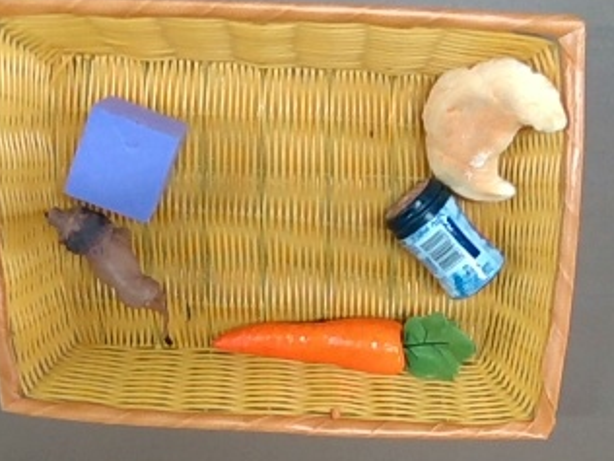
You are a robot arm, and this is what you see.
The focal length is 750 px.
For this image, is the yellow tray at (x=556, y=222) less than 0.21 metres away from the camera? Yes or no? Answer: No.
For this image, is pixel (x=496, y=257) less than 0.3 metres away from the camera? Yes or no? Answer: No.
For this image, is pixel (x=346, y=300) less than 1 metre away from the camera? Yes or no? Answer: Yes.
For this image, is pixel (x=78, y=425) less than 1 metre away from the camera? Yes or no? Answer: Yes.
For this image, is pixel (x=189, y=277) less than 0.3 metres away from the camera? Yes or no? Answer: No.
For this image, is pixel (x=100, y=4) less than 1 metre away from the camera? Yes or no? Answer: Yes.
